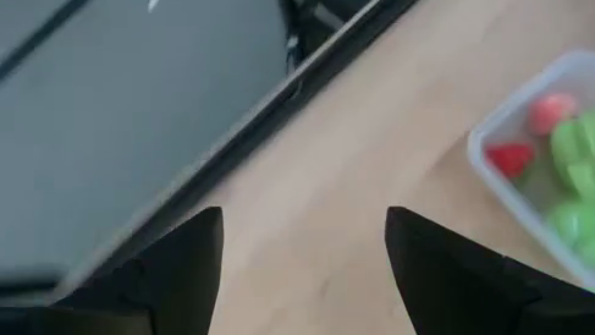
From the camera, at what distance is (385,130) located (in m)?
0.344

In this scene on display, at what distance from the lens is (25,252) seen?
122.6 cm

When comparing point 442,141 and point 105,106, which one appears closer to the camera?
point 442,141

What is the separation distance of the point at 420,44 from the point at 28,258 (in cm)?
136.7

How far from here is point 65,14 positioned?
139.8 cm

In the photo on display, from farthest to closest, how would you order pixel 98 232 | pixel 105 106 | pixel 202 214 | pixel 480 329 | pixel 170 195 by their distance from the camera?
pixel 105 106, pixel 98 232, pixel 170 195, pixel 202 214, pixel 480 329

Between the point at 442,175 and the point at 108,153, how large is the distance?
3.892ft

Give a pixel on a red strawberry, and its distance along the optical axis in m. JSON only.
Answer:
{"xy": [510, 158], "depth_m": 0.304}

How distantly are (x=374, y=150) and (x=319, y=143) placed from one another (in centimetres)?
4.7

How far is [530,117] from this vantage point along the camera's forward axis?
0.323m

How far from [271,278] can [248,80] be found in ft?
3.310

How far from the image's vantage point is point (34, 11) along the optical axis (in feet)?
4.645

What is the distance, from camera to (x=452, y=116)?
1.120ft

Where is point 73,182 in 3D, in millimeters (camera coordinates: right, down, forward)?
(-737, 51, 1252)

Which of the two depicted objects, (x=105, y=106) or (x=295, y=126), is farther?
(x=105, y=106)

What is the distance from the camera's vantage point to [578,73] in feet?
0.994

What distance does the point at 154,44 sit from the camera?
52.13 inches

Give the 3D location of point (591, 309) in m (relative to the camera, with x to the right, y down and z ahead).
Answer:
(0.040, 0.019, 0.056)
